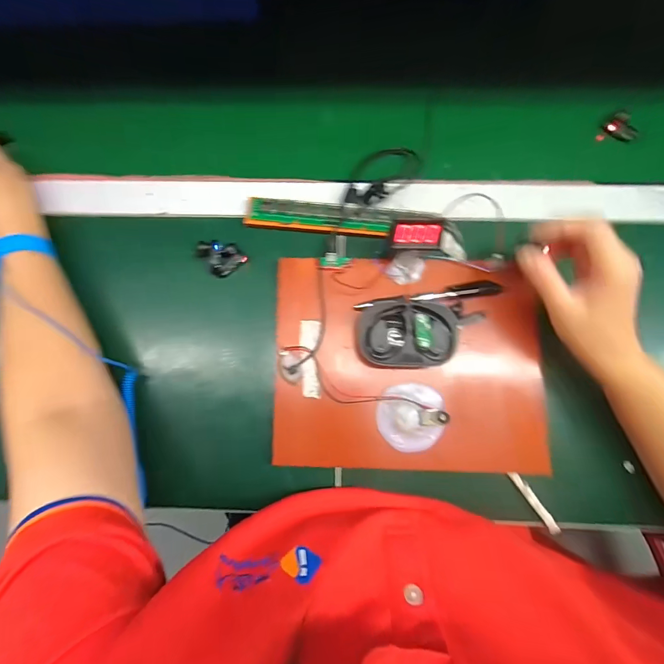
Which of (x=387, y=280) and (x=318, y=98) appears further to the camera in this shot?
(x=318, y=98)

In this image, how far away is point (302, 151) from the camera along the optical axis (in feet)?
1.681

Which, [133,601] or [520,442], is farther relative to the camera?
[520,442]

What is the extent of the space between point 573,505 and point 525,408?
149mm

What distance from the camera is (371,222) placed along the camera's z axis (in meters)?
0.369

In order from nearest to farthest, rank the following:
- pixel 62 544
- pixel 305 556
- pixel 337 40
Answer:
pixel 62 544, pixel 305 556, pixel 337 40

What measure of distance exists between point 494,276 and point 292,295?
197 mm

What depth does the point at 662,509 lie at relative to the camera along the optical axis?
355 mm

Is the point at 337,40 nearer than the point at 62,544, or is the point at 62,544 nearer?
the point at 62,544

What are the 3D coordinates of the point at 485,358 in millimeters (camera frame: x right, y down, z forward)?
(149, 25, 369)

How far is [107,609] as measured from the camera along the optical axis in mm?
193

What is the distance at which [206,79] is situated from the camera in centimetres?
45.0

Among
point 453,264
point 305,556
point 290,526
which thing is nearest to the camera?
point 305,556

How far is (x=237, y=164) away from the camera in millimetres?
509

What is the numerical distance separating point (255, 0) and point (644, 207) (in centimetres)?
49.6

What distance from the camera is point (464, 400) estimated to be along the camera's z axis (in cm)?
38.0

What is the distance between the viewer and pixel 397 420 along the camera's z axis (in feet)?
1.113

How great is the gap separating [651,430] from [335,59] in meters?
0.532

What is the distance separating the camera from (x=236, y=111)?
18.80 inches

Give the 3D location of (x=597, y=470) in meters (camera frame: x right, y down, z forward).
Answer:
(0.264, 0.137, 0.391)

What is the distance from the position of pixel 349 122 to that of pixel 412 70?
9.7 centimetres

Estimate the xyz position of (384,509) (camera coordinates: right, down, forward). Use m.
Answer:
(0.042, 0.147, 0.310)

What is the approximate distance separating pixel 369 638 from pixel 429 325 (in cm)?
22.4
